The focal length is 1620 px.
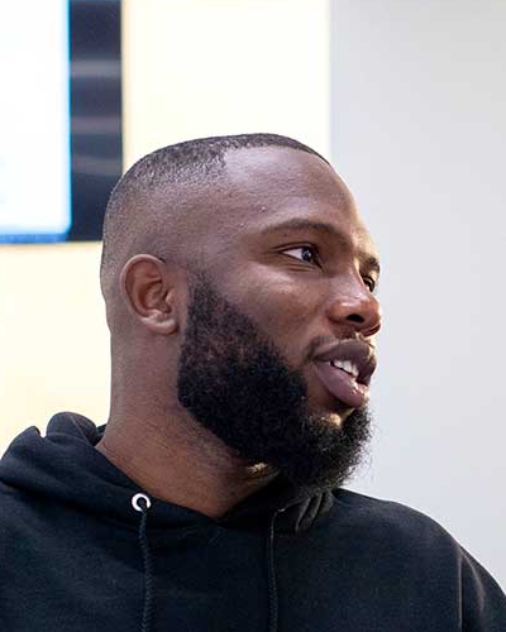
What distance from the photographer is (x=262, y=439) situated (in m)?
1.39

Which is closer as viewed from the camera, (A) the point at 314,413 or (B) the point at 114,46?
(A) the point at 314,413

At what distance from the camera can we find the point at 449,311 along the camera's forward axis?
184 inches

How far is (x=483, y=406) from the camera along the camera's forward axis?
15.3 feet

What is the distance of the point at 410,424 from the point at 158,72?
1.50 metres

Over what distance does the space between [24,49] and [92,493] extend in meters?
3.79

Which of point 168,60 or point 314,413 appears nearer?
point 314,413

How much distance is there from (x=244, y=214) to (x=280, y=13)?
13.2ft

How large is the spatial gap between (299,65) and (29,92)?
894 millimetres

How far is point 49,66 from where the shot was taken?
16.4ft

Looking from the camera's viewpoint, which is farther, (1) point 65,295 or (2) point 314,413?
(1) point 65,295

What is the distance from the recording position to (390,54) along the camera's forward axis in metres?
4.71

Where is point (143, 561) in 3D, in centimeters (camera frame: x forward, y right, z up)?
(135, -9, -21)

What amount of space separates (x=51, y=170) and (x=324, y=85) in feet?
3.14

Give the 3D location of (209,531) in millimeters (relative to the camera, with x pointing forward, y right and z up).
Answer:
(1394, -38, -186)

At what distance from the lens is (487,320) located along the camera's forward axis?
15.3ft

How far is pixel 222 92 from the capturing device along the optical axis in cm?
531

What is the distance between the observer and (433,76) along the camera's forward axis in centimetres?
471

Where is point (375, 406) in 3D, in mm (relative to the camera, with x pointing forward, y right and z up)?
(4659, 351, -259)

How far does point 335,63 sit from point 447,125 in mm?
365

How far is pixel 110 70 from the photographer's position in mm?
4966
